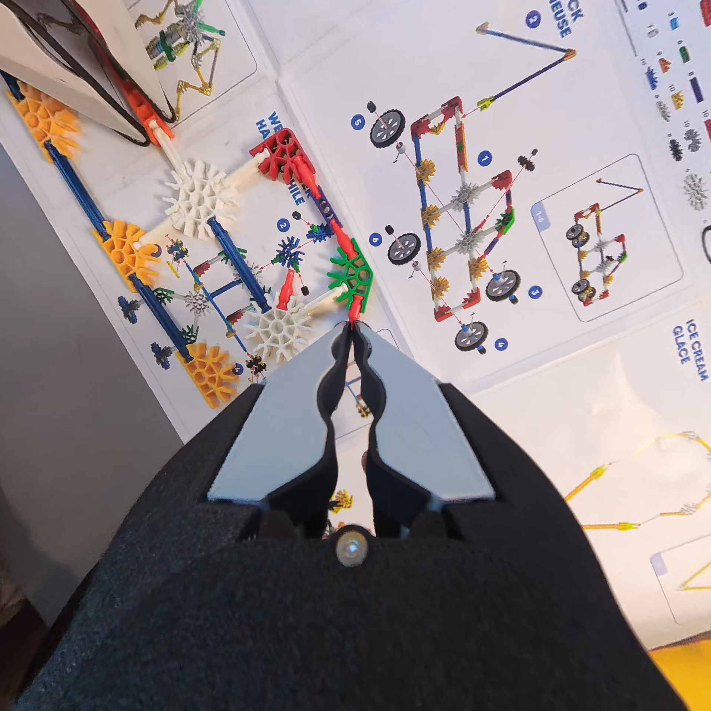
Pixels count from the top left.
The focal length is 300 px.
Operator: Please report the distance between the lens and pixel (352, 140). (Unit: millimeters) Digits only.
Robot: 149
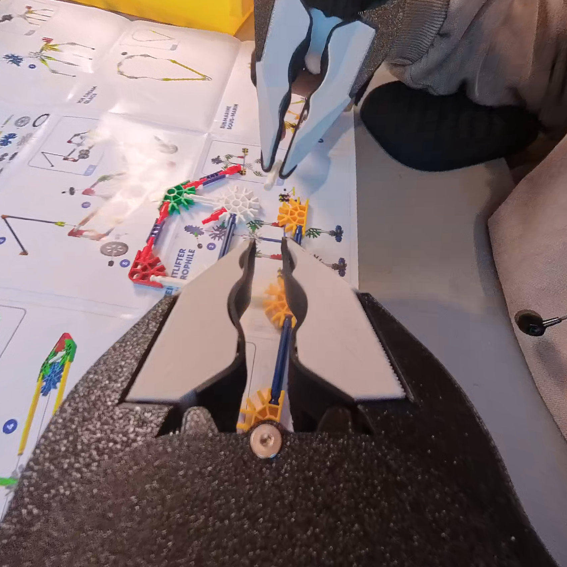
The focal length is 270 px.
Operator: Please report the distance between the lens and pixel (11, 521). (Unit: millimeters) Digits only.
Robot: 46
